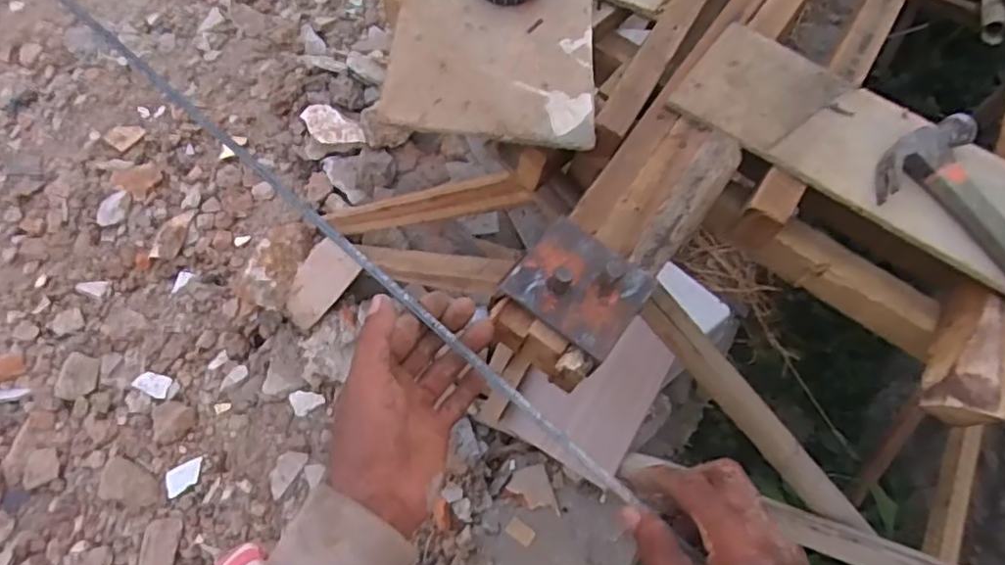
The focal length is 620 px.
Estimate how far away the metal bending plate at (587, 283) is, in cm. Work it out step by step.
Edge pixels: (529, 249), (629, 324)
Actual size ≈ 9.9 cm
Size in the image = √((629 - 529)² + (324 - 249)²) = 125 px
Depth = focal length × actual size / size in the image = 620 × 9.9 / 125 = 49.1 cm
